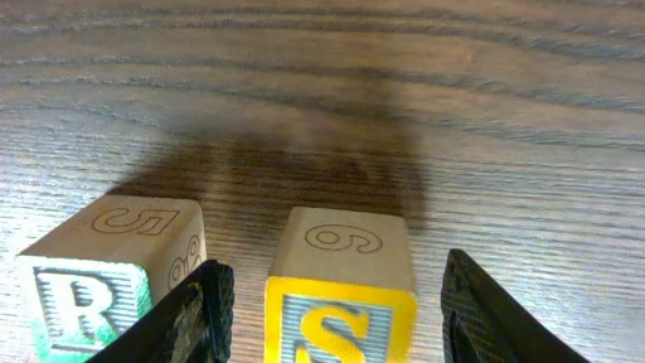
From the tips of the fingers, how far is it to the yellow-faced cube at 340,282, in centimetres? ~1.6 centimetres.
